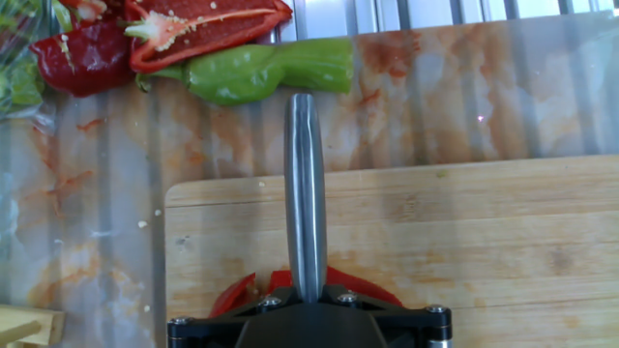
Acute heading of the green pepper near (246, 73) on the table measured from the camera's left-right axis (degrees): 5
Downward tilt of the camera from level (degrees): 81
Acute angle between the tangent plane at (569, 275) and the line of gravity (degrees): 90
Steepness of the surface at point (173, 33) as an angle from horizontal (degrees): 34
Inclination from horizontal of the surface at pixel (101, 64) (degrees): 43
